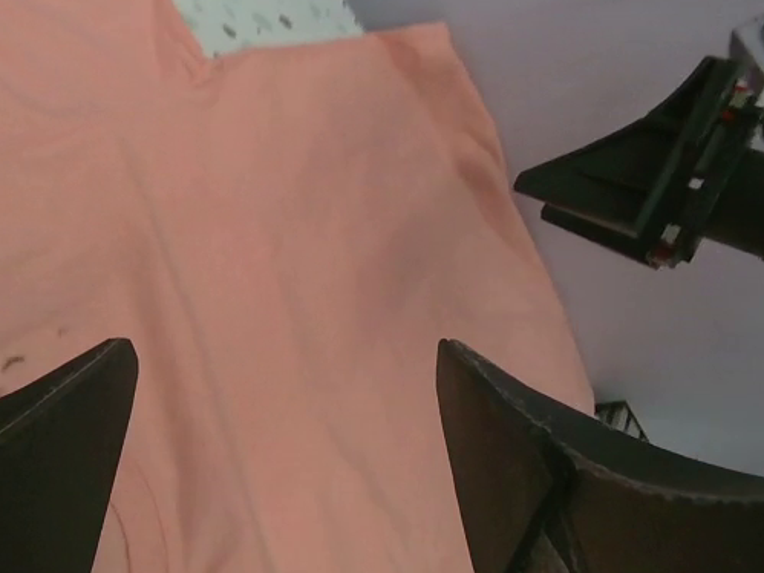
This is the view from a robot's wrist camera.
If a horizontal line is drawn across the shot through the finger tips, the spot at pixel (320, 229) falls above it.
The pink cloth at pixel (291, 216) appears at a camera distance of 18.0 inches.
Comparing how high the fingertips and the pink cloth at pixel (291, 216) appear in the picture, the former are lower.
